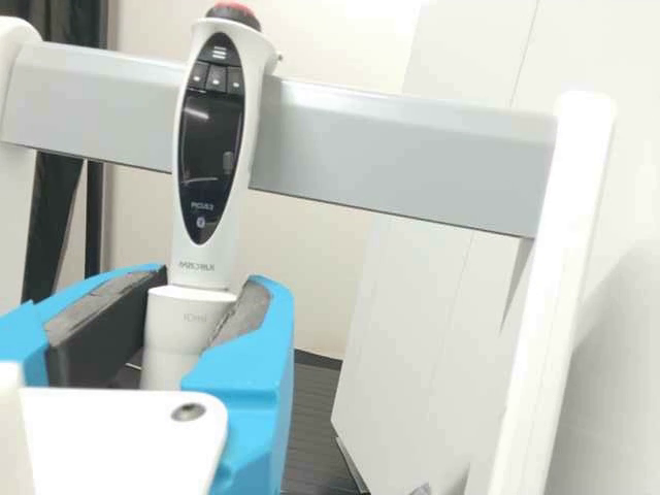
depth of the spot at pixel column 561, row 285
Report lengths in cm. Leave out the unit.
17.8
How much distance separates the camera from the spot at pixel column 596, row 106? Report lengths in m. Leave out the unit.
0.179
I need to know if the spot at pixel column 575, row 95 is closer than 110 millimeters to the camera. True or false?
False
